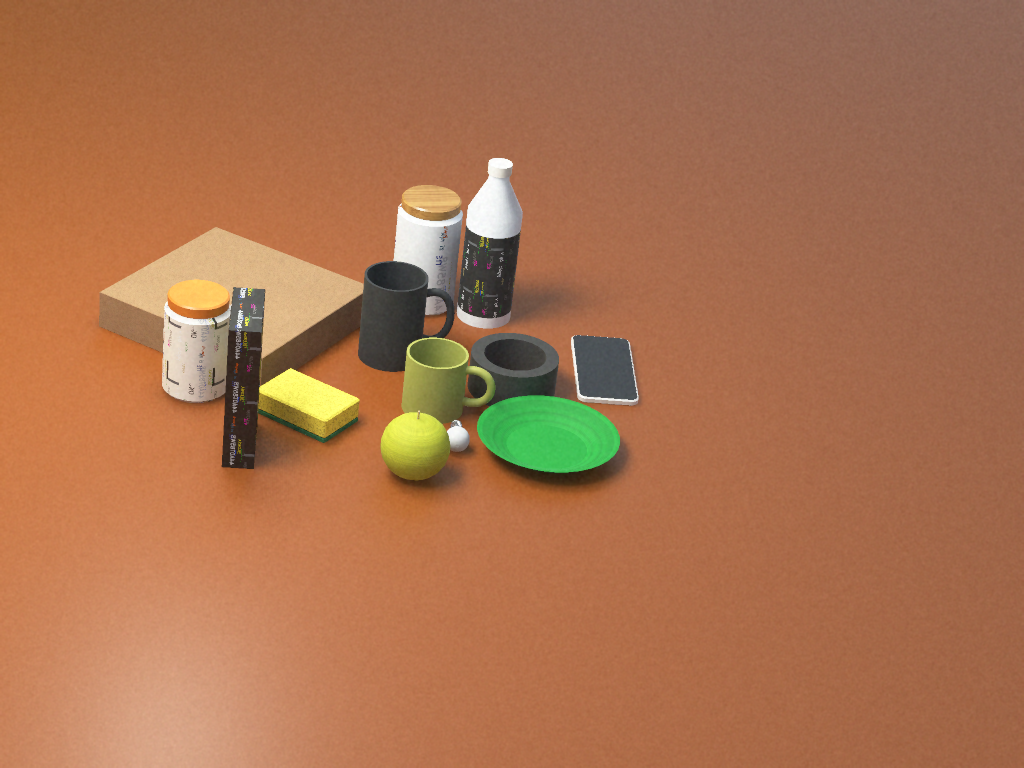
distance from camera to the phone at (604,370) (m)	2.87
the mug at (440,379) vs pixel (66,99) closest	mug at (440,379)
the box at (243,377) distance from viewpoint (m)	2.54
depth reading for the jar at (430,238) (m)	2.89
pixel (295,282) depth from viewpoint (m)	2.89
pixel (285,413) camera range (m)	2.68
